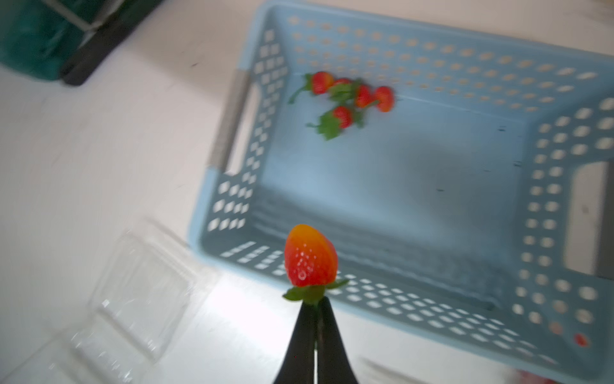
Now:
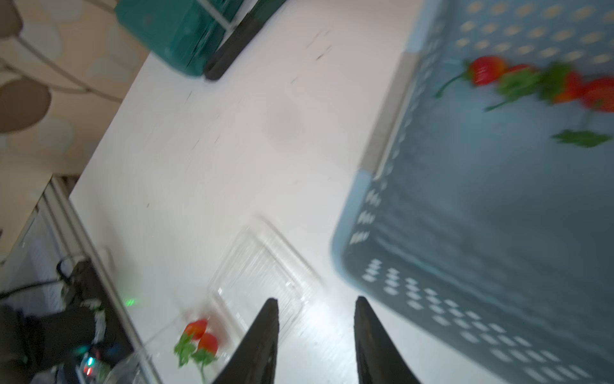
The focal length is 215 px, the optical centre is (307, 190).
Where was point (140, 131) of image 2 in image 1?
out of view
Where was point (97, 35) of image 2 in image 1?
out of view
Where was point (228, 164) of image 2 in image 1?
[104, 176]
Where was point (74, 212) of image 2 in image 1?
out of view
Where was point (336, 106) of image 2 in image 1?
[212, 112]
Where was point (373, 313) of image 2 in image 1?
on the gripper
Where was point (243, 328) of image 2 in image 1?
[137, 339]
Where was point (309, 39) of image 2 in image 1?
[181, 47]
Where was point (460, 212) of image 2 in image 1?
[313, 192]
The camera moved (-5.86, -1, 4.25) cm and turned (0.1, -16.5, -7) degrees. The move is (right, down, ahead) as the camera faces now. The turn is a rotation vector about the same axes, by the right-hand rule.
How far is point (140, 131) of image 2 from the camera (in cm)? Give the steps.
In image 1: out of view, so can't triangulate
Estimated depth ≈ 36.3 cm
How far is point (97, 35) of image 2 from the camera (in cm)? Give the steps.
In image 1: out of view, so can't triangulate
Estimated depth ≈ 39.8 cm
